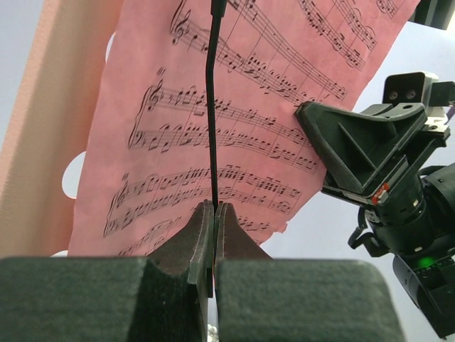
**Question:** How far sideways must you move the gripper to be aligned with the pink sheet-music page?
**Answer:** Roughly 4.2 centimeters right.

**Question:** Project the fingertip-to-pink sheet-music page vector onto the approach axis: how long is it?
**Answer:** Approx. 8.2 centimeters.

